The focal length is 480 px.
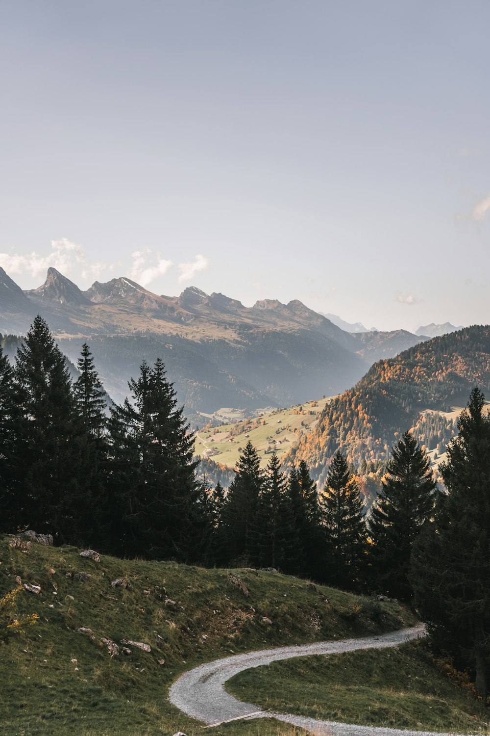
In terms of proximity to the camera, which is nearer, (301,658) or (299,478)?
(301,658)

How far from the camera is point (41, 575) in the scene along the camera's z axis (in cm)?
2567

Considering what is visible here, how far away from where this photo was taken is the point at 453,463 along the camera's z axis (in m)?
37.9

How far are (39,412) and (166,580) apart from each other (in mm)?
18354

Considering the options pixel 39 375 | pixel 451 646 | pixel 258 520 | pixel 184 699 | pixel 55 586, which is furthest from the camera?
pixel 258 520

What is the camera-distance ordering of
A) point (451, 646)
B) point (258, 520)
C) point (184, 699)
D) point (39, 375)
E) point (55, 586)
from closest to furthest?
point (184, 699) < point (55, 586) < point (451, 646) < point (39, 375) < point (258, 520)

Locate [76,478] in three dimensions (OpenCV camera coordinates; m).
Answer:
(-14.19, 9.28, 40.75)

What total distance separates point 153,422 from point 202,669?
26.7 metres

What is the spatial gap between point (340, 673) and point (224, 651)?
274 inches

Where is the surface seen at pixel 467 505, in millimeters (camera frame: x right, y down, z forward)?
(15959, 9849, 34625)

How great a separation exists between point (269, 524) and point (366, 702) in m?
38.9

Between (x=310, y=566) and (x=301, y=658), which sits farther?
(x=310, y=566)

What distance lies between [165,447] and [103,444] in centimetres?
627

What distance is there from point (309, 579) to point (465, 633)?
26.3 metres

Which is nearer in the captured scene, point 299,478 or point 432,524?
point 432,524

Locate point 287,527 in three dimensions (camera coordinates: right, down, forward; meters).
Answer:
(5.19, 19.52, 59.12)

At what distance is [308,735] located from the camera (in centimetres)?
1593

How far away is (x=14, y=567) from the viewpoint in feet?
81.0

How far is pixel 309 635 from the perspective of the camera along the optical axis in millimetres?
34188

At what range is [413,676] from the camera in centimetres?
3194

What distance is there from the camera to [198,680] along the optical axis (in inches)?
917

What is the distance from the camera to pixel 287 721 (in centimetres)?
1823

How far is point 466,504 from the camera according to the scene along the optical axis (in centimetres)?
3516
